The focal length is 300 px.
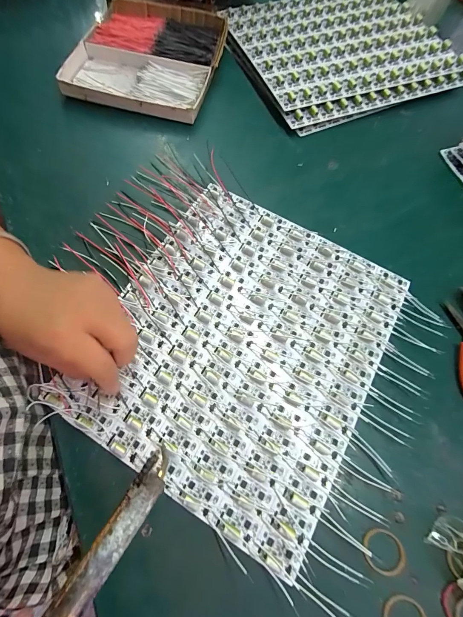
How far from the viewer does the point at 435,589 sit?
9.34 inches

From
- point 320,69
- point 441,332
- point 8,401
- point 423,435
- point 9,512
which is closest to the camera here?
point 9,512

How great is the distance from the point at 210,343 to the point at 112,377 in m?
0.095

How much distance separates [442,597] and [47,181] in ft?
1.669

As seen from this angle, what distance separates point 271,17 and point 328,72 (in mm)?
149

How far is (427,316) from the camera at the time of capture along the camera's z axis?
0.312m

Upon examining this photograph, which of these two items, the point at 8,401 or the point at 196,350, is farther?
the point at 196,350

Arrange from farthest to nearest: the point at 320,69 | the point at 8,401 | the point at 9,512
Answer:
the point at 320,69, the point at 8,401, the point at 9,512

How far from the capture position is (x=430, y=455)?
0.271m

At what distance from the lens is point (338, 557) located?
0.232 metres

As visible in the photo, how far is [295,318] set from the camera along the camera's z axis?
29.7cm

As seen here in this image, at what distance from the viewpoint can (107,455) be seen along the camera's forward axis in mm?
233

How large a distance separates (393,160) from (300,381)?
318mm

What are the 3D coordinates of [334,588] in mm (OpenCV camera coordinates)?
(69, 197, 223)

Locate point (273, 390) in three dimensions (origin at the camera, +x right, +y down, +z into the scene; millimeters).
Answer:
(34, 73, 271)

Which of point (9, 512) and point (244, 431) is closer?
point (9, 512)

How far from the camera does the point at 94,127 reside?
365mm

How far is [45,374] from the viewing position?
240 mm

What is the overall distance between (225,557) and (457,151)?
1.633ft

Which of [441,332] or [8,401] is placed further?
[441,332]

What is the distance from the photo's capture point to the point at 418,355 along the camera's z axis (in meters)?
0.296

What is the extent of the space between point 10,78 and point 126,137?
193 millimetres

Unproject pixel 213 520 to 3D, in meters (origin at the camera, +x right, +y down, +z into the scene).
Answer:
(-0.016, 0.162, 0.229)
